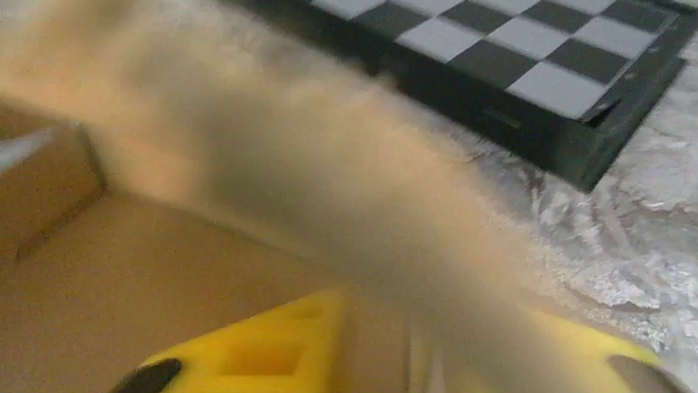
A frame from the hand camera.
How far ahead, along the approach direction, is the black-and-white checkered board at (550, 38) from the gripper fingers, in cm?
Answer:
Estimated 23 cm.
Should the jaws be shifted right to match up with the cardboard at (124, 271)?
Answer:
No
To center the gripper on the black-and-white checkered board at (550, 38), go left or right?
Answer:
Going by the photo, right.
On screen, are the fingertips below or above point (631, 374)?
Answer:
The fingertips appear above point (631, 374) in the photo.
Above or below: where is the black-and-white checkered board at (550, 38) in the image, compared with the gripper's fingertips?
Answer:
In the image, the black-and-white checkered board at (550, 38) is above the gripper's fingertips.
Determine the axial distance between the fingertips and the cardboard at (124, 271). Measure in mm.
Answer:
About 93 mm.
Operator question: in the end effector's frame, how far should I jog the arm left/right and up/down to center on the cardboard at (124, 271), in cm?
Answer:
The gripper should go 12 cm left and 7 cm down.
